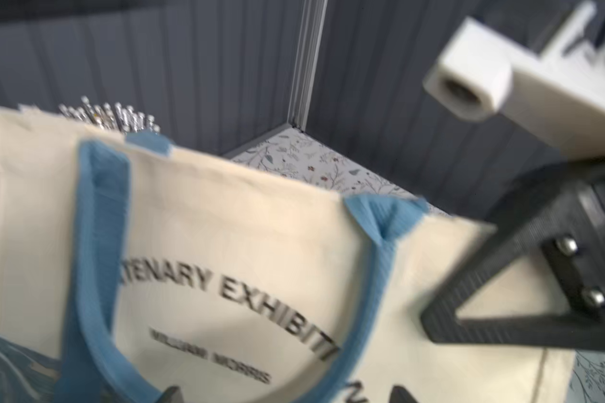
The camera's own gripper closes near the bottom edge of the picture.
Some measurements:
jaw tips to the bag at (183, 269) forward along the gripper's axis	7.2 centimeters.
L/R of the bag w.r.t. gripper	Left.
